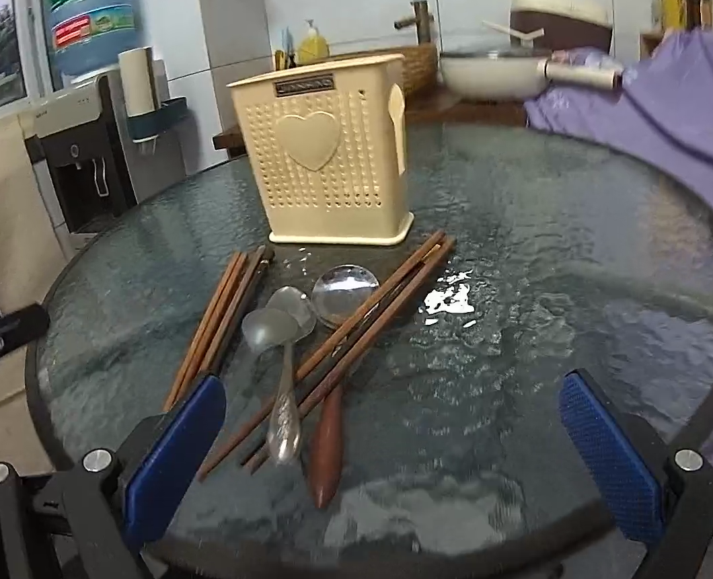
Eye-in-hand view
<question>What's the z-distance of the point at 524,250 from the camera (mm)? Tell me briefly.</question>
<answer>Measured from the camera, the point at 524,250 is 321 millimeters away.</answer>
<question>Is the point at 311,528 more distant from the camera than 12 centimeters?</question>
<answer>yep</answer>
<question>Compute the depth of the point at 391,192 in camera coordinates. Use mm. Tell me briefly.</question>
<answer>The camera sees the point at 391,192 at a depth of 335 millimeters.</answer>
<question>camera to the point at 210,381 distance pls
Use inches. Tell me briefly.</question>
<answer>The estimated depth of the point at 210,381 from the camera is 4.3 inches.</answer>
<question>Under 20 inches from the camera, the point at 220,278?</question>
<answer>yep</answer>
